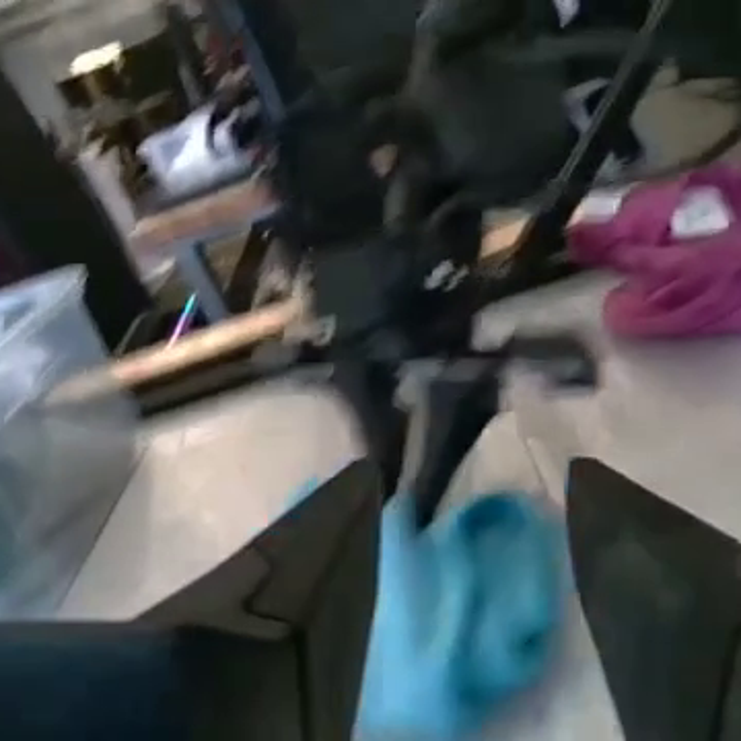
Identify whether the pink towel seen at (711, 285) is left or right of the gripper in the image. Right
How far is the pink towel seen at (711, 285) beyond where the jaws currently end, along the gripper axis? 30.1 cm
